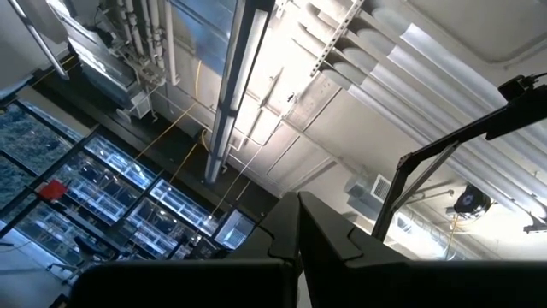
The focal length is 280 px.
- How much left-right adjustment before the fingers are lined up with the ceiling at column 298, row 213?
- The off-center distance of the ceiling at column 298, row 213 from the gripper centerline is 3 millimeters left.
